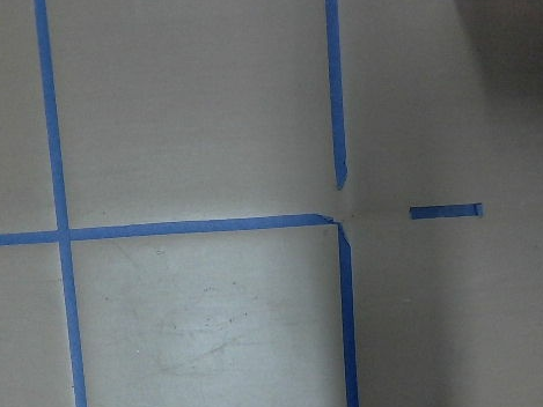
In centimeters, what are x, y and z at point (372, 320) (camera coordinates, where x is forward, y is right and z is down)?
(45.4, 8.6, 10.1)

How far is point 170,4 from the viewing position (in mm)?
452

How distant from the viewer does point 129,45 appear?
45.6 centimetres

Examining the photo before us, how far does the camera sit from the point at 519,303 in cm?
44.4

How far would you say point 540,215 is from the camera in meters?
0.439

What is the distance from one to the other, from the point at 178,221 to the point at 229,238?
0.151ft

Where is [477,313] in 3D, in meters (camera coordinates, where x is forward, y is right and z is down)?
(0.447, 0.175, 0.094)

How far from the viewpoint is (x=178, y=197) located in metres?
0.460

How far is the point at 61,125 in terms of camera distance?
0.463 m

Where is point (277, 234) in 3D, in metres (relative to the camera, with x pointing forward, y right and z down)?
(0.456, 0.005, 0.026)

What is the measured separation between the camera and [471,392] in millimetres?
451

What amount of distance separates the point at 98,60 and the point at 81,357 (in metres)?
0.256

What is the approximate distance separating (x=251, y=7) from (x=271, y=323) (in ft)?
0.867

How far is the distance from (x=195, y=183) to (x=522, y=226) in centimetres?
27.7

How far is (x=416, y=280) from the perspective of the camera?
0.449 metres

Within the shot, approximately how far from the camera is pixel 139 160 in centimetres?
46.0

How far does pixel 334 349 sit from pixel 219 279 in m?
0.116

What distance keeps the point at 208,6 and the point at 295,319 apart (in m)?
0.271
